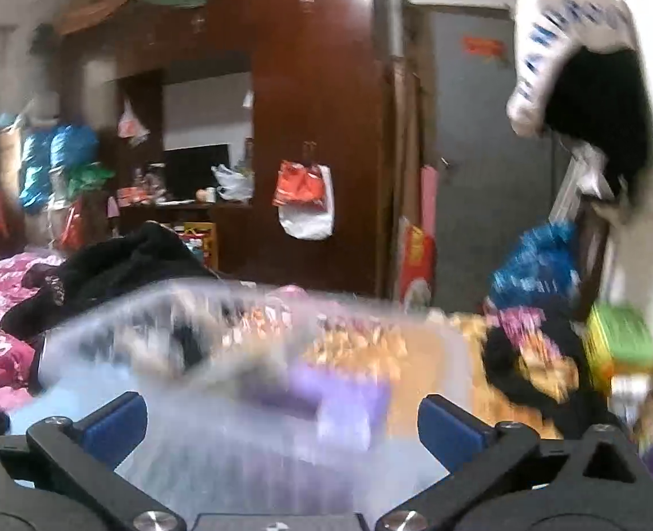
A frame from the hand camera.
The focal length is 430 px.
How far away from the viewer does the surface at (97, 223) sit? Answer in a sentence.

The range from the camera to the surface at (97, 223) is 2.78 m.

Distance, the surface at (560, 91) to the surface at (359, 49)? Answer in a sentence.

The straight-line distance between the surface at (560, 91) and the surface at (359, 49) is 1.52 m.

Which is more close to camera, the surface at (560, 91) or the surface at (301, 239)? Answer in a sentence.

Of the surface at (560, 91) and the surface at (301, 239), the camera is closer to the surface at (560, 91).

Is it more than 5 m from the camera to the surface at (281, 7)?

nope

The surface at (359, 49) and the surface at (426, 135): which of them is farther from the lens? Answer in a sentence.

Out of the surface at (359, 49) and the surface at (426, 135), the one further from the camera is the surface at (426, 135).

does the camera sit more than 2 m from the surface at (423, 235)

yep

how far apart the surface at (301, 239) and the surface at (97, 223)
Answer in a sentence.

In the real scene, the surface at (301, 239) and the surface at (97, 223) are separated by 1.52 m, point to point.

